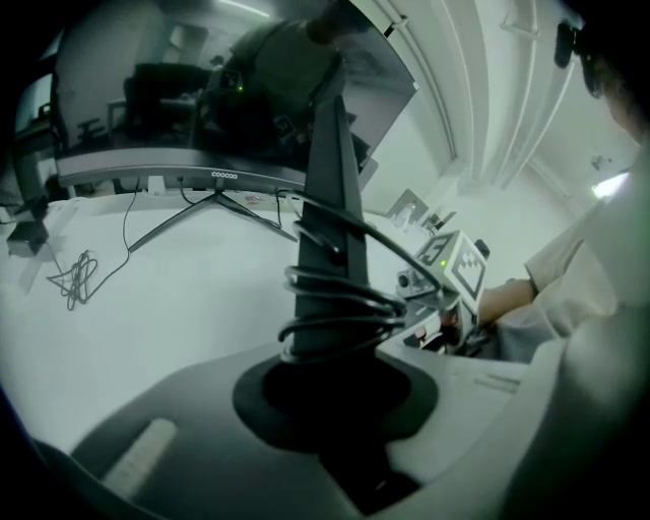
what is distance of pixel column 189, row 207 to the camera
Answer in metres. about 0.235 metres
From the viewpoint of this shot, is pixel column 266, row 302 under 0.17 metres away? no
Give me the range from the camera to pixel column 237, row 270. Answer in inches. about 9.3 inches
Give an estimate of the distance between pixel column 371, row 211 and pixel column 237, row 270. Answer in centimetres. about 135.8 centimetres
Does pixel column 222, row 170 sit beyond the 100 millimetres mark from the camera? yes
